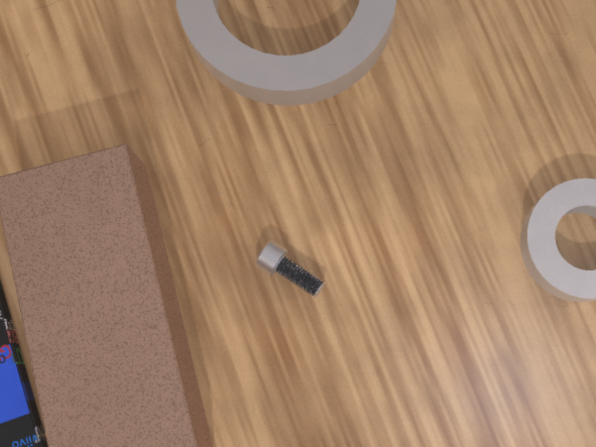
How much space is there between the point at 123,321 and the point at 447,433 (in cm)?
16.3

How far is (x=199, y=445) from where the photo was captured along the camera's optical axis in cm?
40.7

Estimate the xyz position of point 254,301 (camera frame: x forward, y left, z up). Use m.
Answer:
(0.455, 0.022, -0.039)

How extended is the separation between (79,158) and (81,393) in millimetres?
107

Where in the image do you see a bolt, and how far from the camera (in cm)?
(285, 267), 44.6 cm

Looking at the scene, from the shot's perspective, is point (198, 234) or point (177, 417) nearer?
point (177, 417)

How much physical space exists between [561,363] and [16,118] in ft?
0.997

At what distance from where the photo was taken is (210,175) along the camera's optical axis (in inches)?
18.41

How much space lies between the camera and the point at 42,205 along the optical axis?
0.424 meters

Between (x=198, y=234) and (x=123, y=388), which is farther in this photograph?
(x=198, y=234)

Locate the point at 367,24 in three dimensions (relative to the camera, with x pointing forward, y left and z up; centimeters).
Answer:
(45.2, -3.5, 9.9)

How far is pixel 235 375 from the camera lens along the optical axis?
1.473 ft

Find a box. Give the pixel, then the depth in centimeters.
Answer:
(102, 318), 41.4 centimeters

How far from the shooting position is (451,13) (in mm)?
476

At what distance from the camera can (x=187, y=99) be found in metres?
0.476

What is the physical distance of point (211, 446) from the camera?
1.437ft

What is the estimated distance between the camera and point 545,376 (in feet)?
1.443

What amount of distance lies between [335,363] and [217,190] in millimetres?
106
